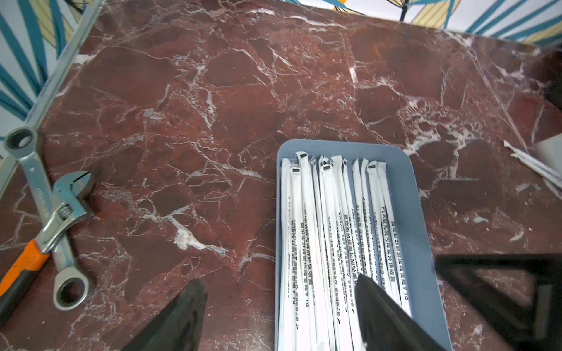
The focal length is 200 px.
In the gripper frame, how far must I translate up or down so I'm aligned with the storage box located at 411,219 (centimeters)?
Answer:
The gripper should go 7.8 cm down.
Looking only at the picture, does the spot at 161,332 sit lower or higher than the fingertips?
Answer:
The spot at 161,332 is lower in the picture.
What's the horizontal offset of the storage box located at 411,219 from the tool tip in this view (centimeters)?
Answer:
My estimate is 17.1 cm right.
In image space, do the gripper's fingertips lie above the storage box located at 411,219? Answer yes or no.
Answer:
No.
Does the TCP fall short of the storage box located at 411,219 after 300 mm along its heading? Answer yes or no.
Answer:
No
